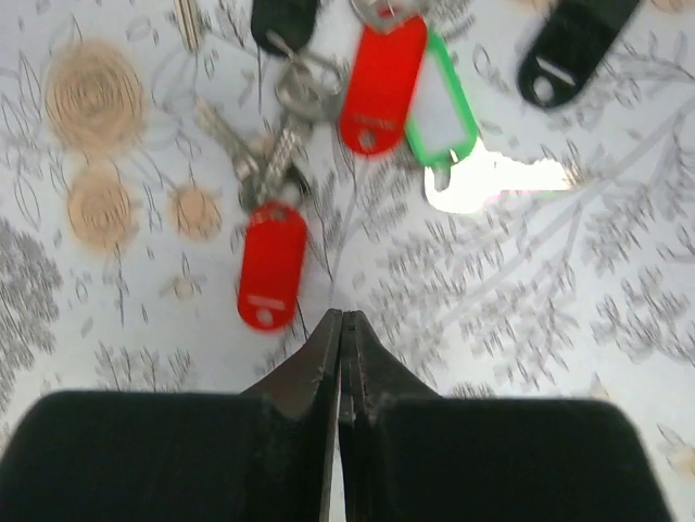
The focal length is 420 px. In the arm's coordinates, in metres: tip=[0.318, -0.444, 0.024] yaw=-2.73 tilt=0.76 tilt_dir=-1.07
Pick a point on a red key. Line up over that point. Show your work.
Red key: pixel (276, 233)
Spot straight below the gripper: (341, 313)
Error right in the picture ≈ -0.022 m
Error up in the picture ≈ 0.029 m
Picture right, in the arm's axes = (cos(yaw), sin(yaw)) = (cos(-2.73), sin(-2.73)) = (-0.916, -0.400)
Picture up, in the arm's axes = (-sin(yaw), cos(yaw)) = (0.400, -0.916)
Move = error right * picture right + error up * picture up = -0.022 * (-0.916, -0.400) + 0.029 * (0.400, -0.916) = (0.032, -0.018) m
New position = tip + move = (0.318, -0.444) + (0.032, -0.018) = (0.350, -0.462) m
Length of the move = sqrt(0.032^2 + (-0.018)^2) = 0.037 m
Lined up already (within 0.02 m)? 0.037 >= 0.02, so no
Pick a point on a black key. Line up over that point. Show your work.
Black key: pixel (290, 19)
Spot straight below the gripper: (341, 313)
Error right in the picture ≈ -0.016 m
Error up in the picture ≈ 0.100 m
Picture right, in the arm's axes = (cos(yaw), sin(yaw)) = (cos(-2.73), sin(-2.73)) = (-0.916, -0.400)
Picture up, in the arm's axes = (-sin(yaw), cos(yaw)) = (0.400, -0.916)
Move = error right * picture right + error up * picture up = -0.016 * (-0.916, -0.400) + 0.100 * (0.400, -0.916) = (0.055, -0.085) m
New position = tip + move = (0.318, -0.444) + (0.055, -0.085) = (0.373, -0.529) m
Length of the move = sqrt(0.055^2 + (-0.085)^2) = 0.101 m
Lined up already (within 0.02 m)? 0.101 >= 0.02, so no
